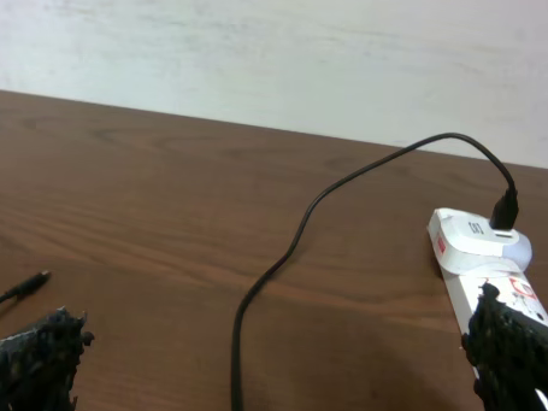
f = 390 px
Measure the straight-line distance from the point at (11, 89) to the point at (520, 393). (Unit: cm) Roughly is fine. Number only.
79
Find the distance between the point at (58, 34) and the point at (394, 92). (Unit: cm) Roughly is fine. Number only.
51
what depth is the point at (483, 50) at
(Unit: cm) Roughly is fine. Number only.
52
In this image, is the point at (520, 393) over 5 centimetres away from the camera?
yep
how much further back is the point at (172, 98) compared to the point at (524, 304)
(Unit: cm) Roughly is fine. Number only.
31
